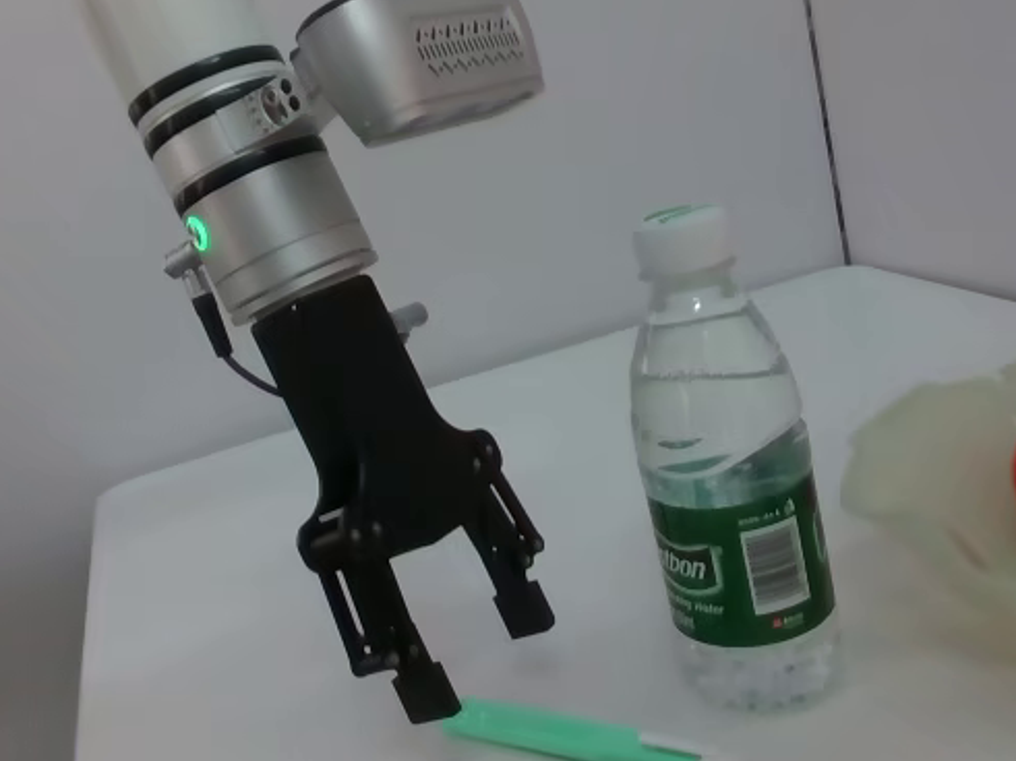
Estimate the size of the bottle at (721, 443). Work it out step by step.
True size ≈ 17.9 cm
Endpoints: (677, 207), (771, 707)
Size in pixels = √((771 - 677)² + (707 - 207)²) = 509 px
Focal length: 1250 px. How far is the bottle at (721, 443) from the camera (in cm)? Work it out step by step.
Depth = focal length × true size / size in pixels = 1250 × 17.9 / 509 = 44.0 cm
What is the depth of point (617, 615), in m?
0.536
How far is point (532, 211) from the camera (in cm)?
93.2
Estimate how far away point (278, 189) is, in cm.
41.2
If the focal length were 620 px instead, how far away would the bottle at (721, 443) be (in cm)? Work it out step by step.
Depth = focal length × true size / size in pixels = 620 × 17.9 / 509 = 21.8 cm
